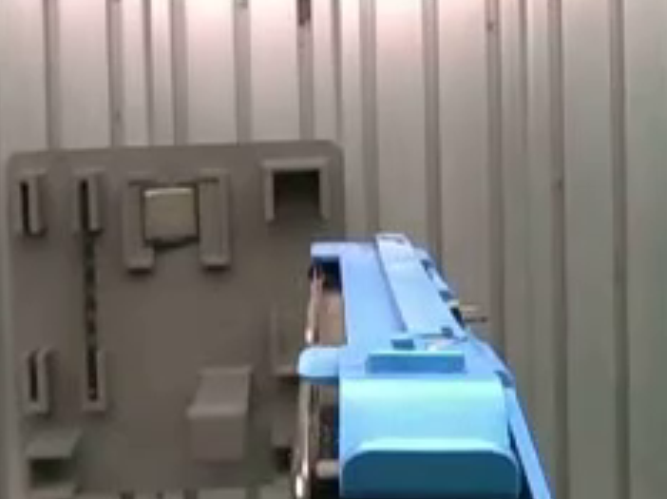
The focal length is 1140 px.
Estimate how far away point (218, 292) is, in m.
0.711
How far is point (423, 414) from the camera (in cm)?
11.1
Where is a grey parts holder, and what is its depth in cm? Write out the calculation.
Position in the image: (158, 258)
Endpoints: (173, 149), (185, 488)
Size in pixels = sqrt((185 - 173)^2 + (488 - 149)^2) = 339 px
True size ≈ 21.5 cm
Distance = focal length * true size / size in pixels = 1140 * 21.5 / 339 = 72.3 cm
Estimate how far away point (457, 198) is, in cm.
72.4
